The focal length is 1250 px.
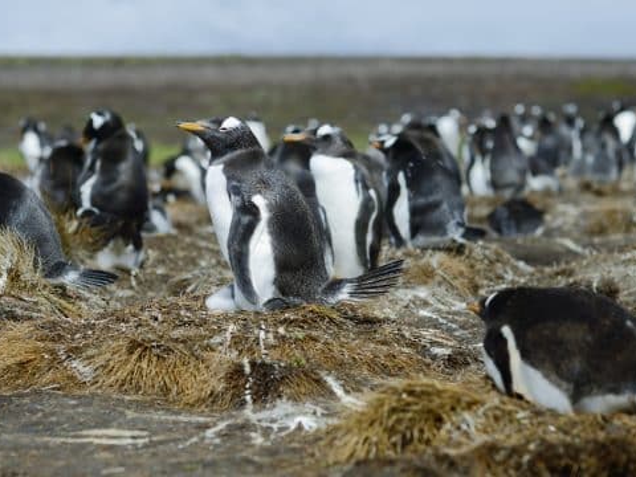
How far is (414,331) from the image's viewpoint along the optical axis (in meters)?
6.88

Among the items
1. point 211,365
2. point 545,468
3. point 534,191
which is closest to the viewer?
point 545,468

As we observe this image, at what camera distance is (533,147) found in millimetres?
24186

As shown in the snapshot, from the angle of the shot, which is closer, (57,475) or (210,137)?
(57,475)

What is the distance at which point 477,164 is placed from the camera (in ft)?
63.5

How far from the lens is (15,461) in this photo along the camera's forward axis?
498 centimetres

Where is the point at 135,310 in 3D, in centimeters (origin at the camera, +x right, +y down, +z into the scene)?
(-99, 39, 674)

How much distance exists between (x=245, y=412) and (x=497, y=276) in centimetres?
503

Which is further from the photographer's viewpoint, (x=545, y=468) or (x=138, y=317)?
(x=138, y=317)

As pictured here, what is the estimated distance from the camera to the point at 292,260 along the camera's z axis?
695 centimetres

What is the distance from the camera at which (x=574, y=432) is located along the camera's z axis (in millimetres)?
4637

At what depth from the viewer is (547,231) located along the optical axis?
14.3 meters

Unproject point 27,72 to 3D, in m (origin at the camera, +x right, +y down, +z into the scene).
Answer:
(-13.76, -7.87, 58.74)

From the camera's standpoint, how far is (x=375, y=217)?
9.24 meters

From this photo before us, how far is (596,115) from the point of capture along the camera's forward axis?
127ft

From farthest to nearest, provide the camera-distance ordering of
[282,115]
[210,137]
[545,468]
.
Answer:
1. [282,115]
2. [210,137]
3. [545,468]

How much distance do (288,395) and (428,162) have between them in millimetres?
5371

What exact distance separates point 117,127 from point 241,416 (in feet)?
20.8

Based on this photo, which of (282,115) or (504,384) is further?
(282,115)

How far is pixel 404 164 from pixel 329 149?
1552 mm

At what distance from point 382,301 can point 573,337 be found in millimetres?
3143

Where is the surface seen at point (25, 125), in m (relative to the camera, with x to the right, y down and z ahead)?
(-5.21, -2.02, 22.13)

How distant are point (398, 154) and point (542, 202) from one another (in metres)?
7.06
